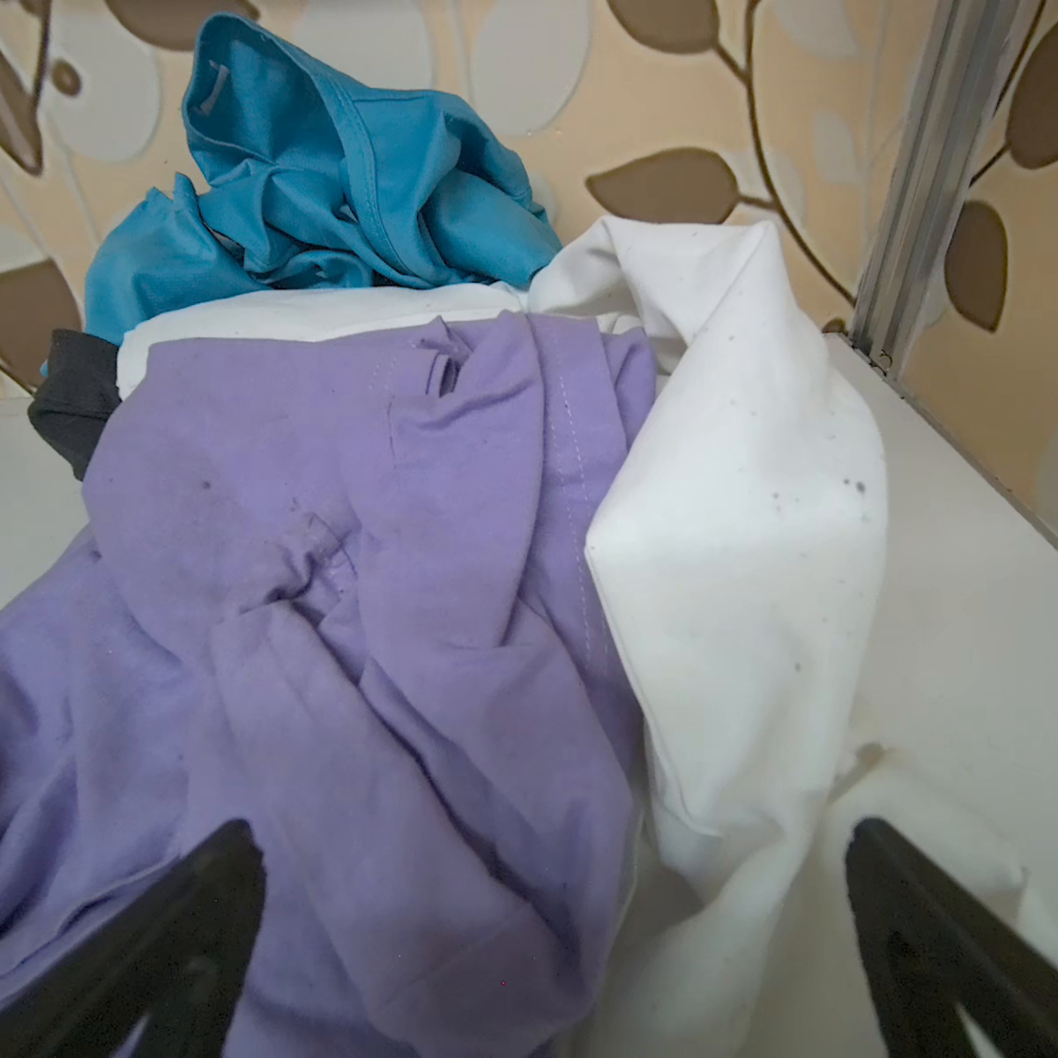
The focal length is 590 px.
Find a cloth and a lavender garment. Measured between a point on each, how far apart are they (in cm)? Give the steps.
Cloth: pixel (73, 402), depth ≈ 26.5 cm
Lavender garment: pixel (309, 644), depth ≈ 15.4 cm
Gap across the image ≈ 17.0 cm
Depth gap = 26.5 - 15.4 = 11.1 cm
Straight-line distance = √(gap across the image² + depth gap²) = √(17.0² + 11.1²) = 20.3 cm
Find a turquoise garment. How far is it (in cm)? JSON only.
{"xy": [368, 185], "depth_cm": 28.7}
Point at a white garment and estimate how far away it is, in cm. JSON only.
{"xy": [738, 534], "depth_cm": 13.4}
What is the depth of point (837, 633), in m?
0.124
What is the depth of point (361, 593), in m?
0.159
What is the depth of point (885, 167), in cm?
42.6
